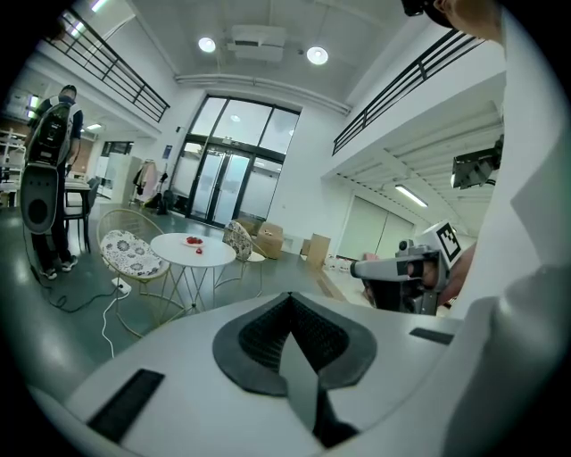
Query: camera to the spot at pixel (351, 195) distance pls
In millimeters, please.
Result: 4011 mm
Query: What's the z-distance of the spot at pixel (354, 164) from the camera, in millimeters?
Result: 2683 mm
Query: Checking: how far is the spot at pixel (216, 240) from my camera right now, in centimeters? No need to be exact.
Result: 93 cm
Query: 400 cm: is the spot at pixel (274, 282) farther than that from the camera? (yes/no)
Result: No
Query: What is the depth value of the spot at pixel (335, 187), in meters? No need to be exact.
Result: 3.92 m
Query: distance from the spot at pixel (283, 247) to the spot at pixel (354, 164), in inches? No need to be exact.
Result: 110 in
